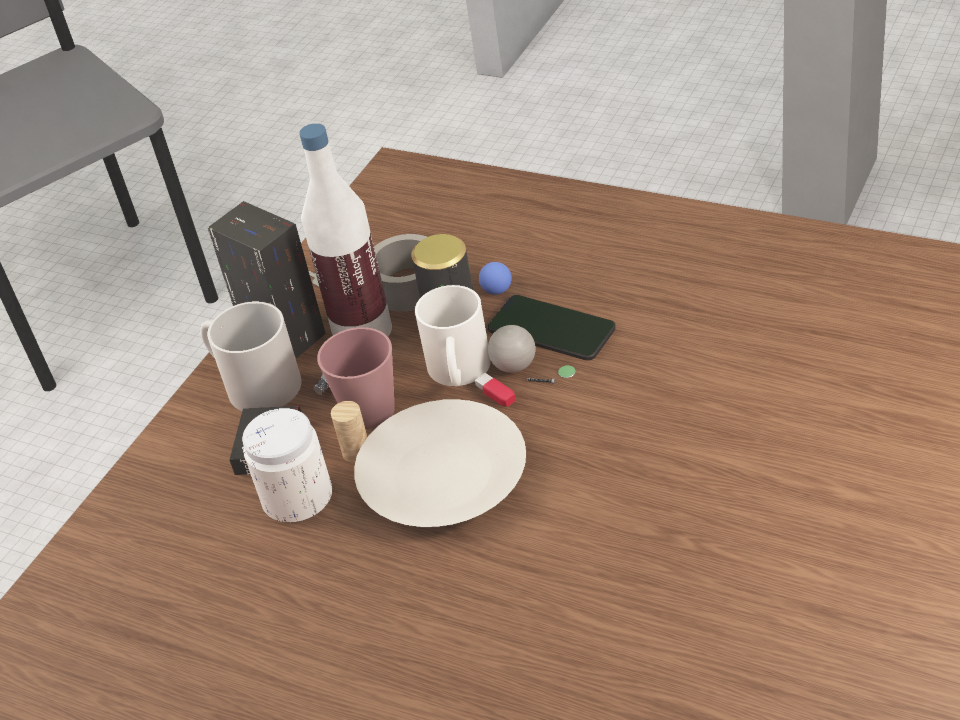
Next, the distance between the box @ <268, 269> and the jar @ <286, 465>. Measure in feet.
0.9 feet.
What depth would a depth sensor at the camera report for the box @ <268, 269> in feet?
5.6 feet.
Point <170, 701> and the cup @ <356, 361>: which of them is farther from the lens?
The cup @ <356, 361>.
What's the range from the camera to the cylinder @ <349, 428> in feet?
5.3 feet.
Estimate, in the real 3D scene, the distance from the cup @ <356, 361> to the cylinder @ <349, 428>. Measure in feet.
0.4 feet.
